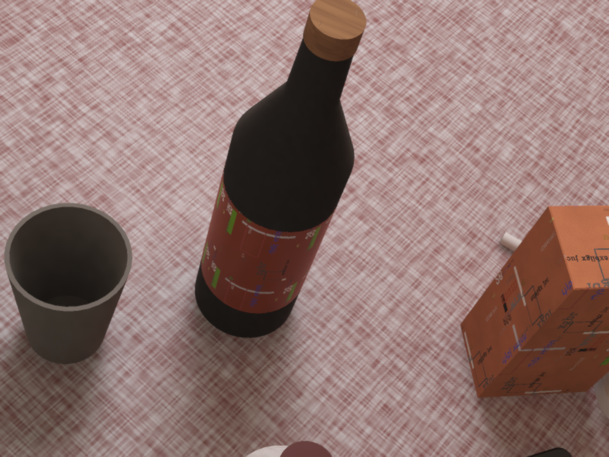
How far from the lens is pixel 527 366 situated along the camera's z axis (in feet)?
2.424

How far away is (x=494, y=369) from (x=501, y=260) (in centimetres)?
12.9

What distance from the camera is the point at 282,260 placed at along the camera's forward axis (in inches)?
26.45

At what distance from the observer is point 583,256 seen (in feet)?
2.140

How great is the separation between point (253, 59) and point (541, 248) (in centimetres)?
34.5

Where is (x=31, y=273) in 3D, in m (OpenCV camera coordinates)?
(-0.184, 0.031, 0.704)

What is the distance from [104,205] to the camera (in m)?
0.801

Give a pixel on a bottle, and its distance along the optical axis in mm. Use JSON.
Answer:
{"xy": [282, 183], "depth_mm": 606}

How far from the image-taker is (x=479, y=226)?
865 mm

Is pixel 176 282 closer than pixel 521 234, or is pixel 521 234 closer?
pixel 176 282

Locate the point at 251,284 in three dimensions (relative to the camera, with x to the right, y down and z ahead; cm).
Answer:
(-3.6, 3.8, 69.9)

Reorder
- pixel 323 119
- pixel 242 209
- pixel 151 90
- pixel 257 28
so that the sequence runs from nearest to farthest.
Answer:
pixel 323 119
pixel 242 209
pixel 151 90
pixel 257 28

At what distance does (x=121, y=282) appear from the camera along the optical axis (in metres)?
0.652

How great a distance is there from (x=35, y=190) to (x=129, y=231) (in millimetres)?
79

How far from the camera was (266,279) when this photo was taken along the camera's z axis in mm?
693

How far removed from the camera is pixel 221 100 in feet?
2.881

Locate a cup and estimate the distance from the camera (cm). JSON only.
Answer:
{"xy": [67, 275], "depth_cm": 73.1}

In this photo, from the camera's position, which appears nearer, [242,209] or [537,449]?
[242,209]

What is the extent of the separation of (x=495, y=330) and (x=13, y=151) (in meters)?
0.392
